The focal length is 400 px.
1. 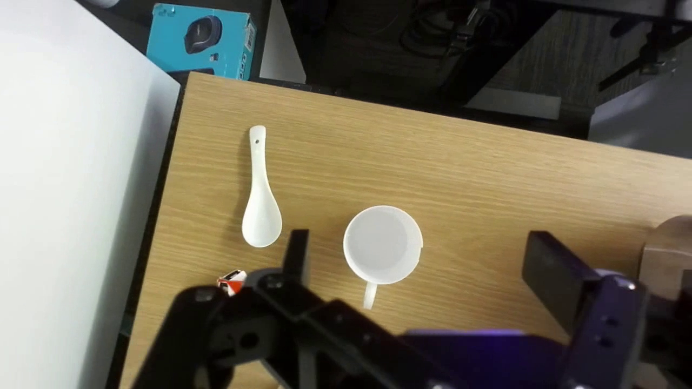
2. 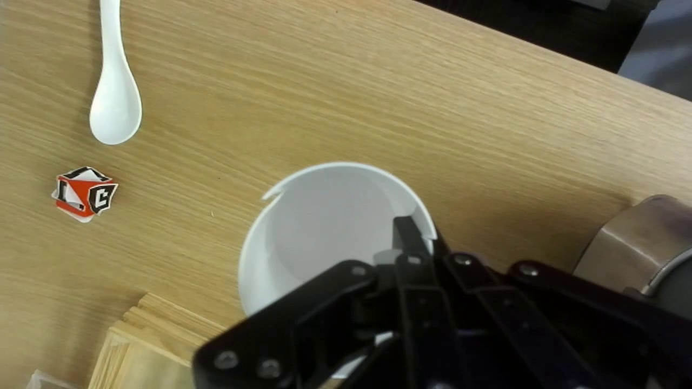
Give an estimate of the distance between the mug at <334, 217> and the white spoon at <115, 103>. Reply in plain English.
The direct distance between the mug at <334, 217> and the white spoon at <115, 103> works out to 0.246 meters.
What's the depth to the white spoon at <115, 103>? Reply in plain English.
The z-distance from the camera to the white spoon at <115, 103> is 0.330 meters.
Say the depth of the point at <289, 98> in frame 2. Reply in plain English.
In camera coordinates, the point at <289, 98> in frame 2 has a depth of 0.324 meters.
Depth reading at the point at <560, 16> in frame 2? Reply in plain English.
The point at <560, 16> in frame 2 sits 1.003 meters from the camera.
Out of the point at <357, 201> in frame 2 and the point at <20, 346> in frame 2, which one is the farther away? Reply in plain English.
Comparing the point at <20, 346> in frame 2 and the point at <357, 201> in frame 2, the more distant object is the point at <20, 346> in frame 2.
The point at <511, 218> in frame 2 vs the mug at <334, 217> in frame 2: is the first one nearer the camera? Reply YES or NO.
NO.
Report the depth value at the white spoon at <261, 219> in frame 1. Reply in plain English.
Seen from the camera, the white spoon at <261, 219> in frame 1 lies at a depth of 0.435 meters.
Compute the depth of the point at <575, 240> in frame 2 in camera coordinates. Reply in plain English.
The estimated depth of the point at <575, 240> in frame 2 from the camera is 0.334 meters.
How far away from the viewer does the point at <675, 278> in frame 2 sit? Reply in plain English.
The range from the camera to the point at <675, 278> in frame 2 is 0.215 meters.
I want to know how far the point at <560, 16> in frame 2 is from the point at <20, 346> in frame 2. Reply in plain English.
As the crow flies, the point at <560, 16> in frame 2 to the point at <20, 346> in frame 2 is 1.227 meters.
